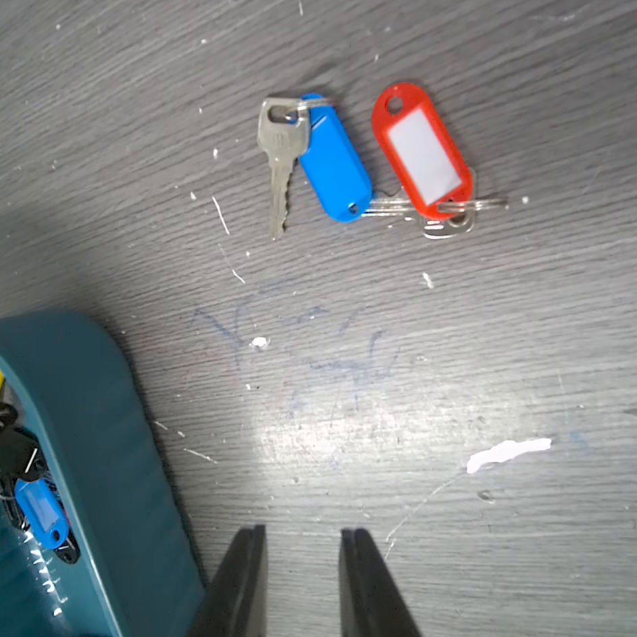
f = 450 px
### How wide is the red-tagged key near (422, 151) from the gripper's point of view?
22 mm

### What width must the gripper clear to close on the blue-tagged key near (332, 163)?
21 mm

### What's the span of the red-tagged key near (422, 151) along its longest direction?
45 mm

